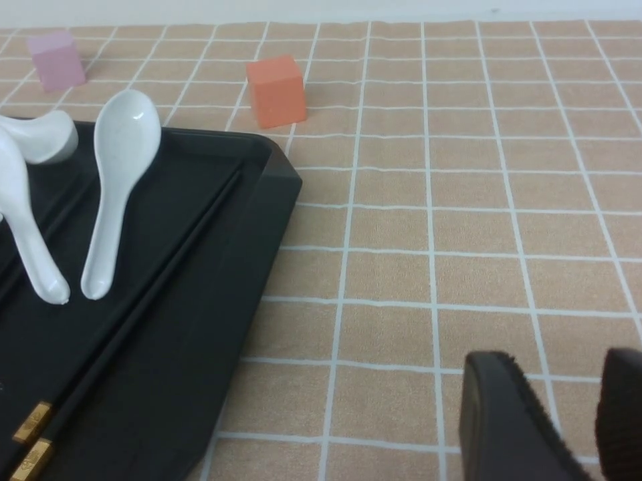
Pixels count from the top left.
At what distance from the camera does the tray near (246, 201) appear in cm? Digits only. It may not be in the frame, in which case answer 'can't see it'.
40.3
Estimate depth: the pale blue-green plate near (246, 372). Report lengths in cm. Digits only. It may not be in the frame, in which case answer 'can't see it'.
can't see it
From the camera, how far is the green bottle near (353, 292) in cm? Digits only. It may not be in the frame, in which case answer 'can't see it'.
can't see it
